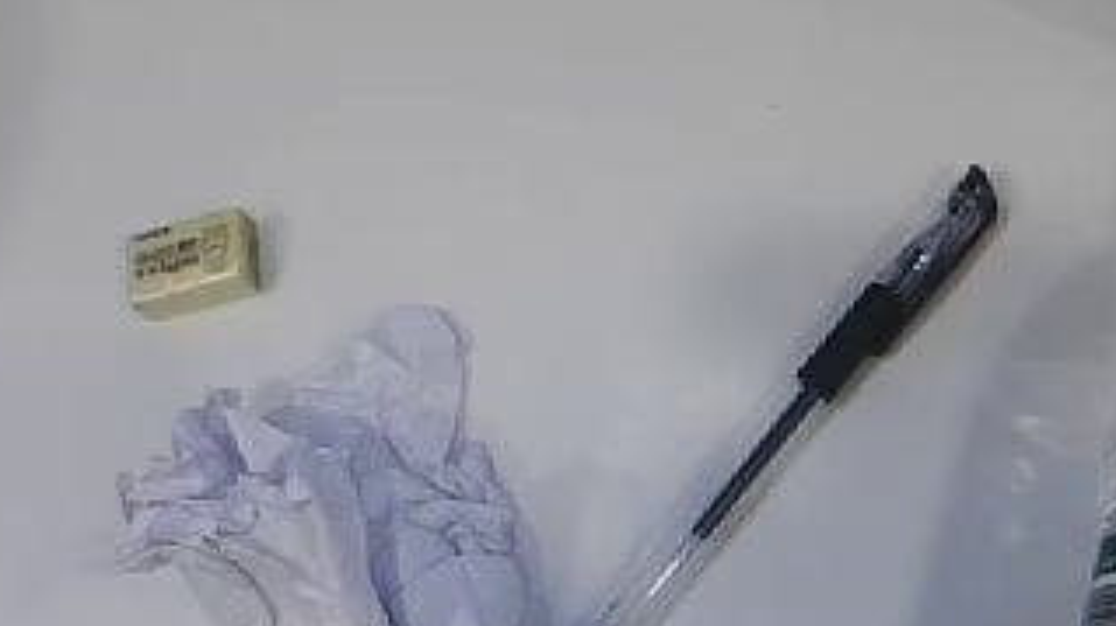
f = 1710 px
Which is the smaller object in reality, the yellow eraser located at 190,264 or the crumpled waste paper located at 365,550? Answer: yellow eraser
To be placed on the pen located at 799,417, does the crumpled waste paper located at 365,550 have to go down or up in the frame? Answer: up
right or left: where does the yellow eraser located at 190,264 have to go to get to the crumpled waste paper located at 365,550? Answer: right
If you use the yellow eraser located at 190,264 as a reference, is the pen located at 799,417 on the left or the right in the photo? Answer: right
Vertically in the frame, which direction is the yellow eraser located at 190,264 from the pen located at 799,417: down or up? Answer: up
